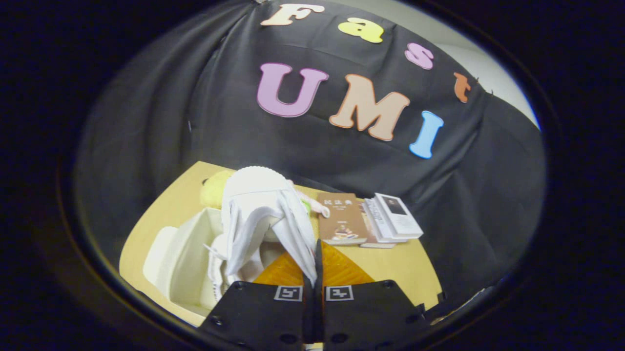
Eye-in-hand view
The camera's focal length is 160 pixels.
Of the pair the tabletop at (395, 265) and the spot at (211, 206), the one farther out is the tabletop at (395, 265).
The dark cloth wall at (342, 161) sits 32.5 inches from the camera.
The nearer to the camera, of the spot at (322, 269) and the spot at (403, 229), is the spot at (322, 269).
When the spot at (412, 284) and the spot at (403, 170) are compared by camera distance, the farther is the spot at (403, 170).
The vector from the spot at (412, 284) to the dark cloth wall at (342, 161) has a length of 29.6 inches.
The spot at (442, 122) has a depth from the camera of 25.4 inches.
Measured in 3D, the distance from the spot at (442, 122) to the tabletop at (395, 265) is 35.3 inches.
